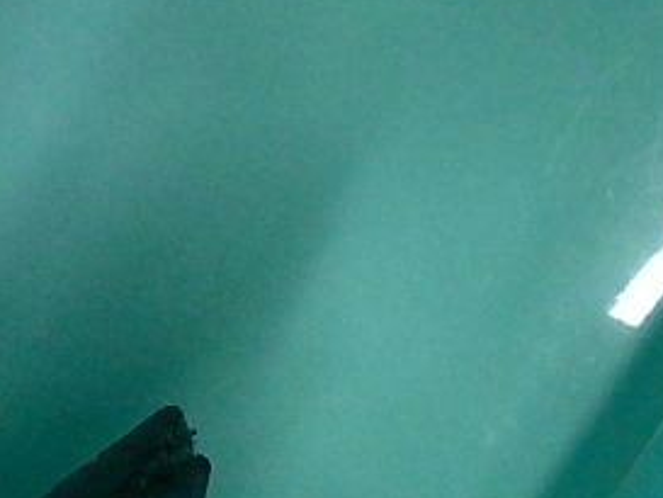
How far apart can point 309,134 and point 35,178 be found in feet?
0.161

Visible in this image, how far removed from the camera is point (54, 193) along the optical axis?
0.185m

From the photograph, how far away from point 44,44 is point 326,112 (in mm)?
51

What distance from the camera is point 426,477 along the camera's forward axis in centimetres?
17.8

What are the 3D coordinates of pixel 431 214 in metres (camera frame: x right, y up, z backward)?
(0.018, 0.006, -0.176)

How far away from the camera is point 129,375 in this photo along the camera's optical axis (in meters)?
0.184

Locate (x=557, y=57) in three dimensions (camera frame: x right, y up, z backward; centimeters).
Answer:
(4.1, 3.5, -17.3)

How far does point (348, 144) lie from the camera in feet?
0.585

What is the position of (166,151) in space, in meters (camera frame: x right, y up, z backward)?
(-0.029, 0.018, -0.183)

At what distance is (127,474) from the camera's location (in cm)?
9.2

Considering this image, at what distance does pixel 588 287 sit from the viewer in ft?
0.571

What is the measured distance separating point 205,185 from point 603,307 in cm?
7.5

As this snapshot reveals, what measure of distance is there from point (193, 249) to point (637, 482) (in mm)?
91

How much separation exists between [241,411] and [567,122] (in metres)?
0.078

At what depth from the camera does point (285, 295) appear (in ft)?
0.592

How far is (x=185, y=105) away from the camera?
18.2cm

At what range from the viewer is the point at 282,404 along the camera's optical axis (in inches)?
7.07

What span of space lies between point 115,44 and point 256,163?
0.032 metres
